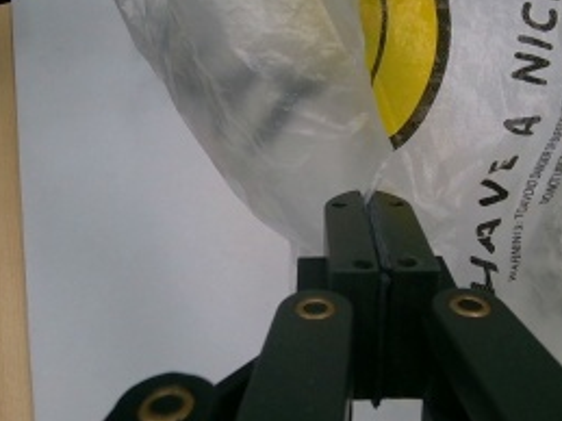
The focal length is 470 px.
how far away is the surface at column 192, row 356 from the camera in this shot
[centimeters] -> around 22.6 cm
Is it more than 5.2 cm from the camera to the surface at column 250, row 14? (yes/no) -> yes
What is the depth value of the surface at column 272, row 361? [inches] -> around 2.4 in
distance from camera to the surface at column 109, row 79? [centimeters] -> around 36.2 cm
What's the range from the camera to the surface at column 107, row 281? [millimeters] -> around 255 mm
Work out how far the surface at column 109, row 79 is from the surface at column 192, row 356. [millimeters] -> around 232 mm
